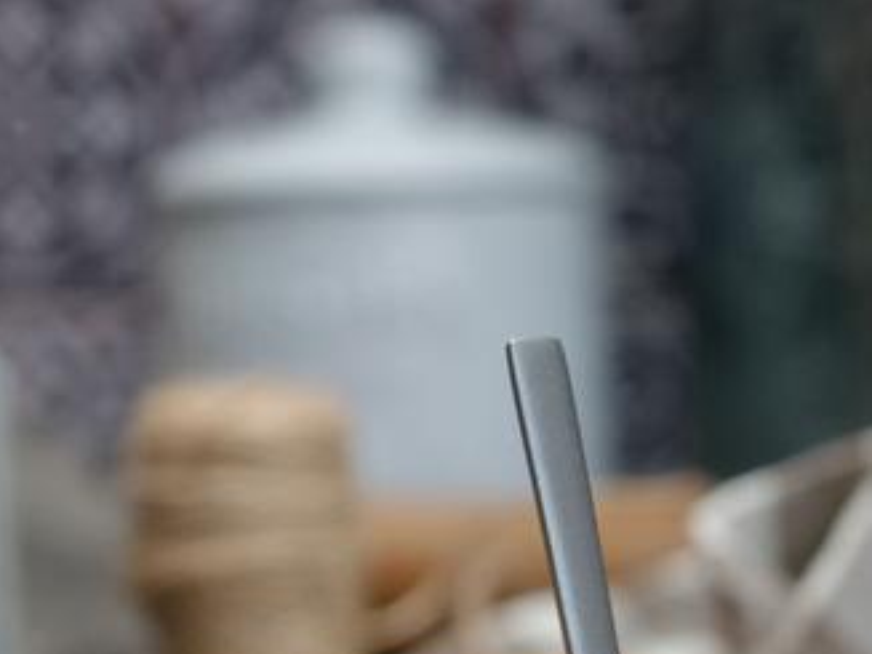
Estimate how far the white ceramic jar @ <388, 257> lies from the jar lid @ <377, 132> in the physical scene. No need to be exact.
Best guess: 4 centimeters.
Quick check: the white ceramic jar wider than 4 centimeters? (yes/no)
Yes
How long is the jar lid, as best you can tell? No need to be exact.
I'd put the jar lid at 12 centimeters.
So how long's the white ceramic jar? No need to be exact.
It's about 14 centimeters long.
